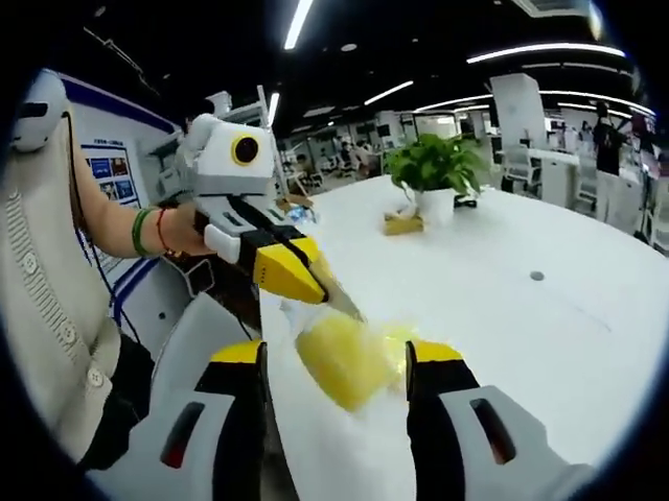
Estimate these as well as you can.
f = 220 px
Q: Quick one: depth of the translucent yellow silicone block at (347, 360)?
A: about 5.0 in
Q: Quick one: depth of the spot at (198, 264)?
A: about 64.9 in
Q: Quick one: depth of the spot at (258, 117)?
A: about 93.1 in
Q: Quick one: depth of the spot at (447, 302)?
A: about 15.8 in
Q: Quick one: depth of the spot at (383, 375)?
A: about 5.0 in
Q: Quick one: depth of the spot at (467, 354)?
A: about 11.0 in
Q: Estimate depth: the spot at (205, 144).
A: about 6.0 in
